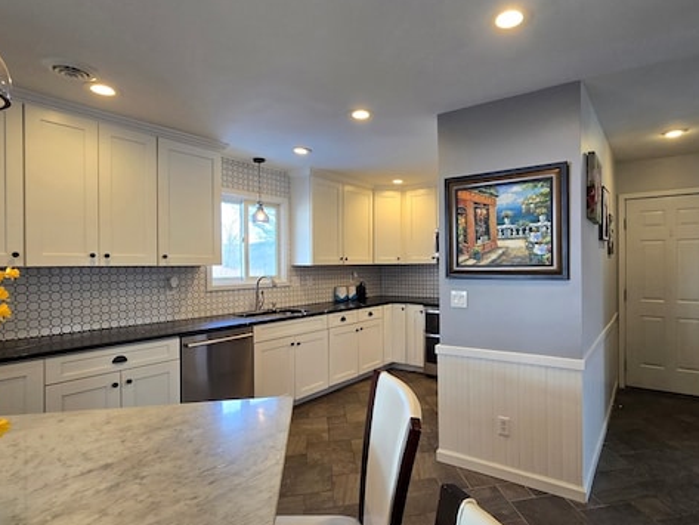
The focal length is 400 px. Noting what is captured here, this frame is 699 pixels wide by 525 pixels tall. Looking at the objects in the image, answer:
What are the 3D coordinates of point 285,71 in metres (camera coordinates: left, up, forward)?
(0.33, 1.01, 2.17)

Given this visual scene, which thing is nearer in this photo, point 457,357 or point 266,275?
point 457,357

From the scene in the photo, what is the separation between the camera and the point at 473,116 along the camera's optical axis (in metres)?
2.54

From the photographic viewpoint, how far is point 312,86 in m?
2.33

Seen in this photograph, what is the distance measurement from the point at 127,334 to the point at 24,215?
3.07 ft

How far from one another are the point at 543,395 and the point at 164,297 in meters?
3.01

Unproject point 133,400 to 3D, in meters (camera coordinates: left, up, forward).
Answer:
(1.38, -0.89, 2.75)

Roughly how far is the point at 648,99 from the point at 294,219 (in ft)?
11.2

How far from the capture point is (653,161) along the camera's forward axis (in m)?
3.76

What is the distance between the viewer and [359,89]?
7.71ft

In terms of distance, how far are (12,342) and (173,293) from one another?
109 centimetres

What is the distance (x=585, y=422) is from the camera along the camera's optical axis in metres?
2.23

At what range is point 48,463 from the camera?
114cm

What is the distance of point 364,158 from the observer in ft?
13.0

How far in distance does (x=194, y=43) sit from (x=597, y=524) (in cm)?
308

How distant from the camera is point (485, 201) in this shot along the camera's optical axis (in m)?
2.48

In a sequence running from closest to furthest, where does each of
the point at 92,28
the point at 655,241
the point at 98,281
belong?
the point at 92,28 < the point at 98,281 < the point at 655,241

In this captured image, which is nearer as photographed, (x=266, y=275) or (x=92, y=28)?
(x=92, y=28)

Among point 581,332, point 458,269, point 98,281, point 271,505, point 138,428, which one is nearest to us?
point 271,505

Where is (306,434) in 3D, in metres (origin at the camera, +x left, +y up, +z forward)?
(0.33, -1.38, 3.30)

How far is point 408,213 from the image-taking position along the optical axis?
524cm

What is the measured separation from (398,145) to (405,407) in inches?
110

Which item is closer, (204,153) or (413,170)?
(204,153)
